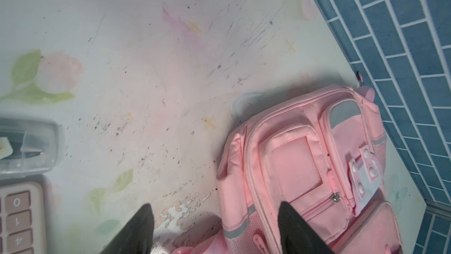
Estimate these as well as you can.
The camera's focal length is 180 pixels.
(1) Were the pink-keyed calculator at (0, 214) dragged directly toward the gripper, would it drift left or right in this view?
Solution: right
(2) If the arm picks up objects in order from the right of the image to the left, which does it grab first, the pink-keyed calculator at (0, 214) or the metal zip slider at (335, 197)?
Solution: the metal zip slider
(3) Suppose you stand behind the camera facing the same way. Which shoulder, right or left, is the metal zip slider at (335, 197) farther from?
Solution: left
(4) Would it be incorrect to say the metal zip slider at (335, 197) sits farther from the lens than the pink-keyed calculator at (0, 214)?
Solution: no
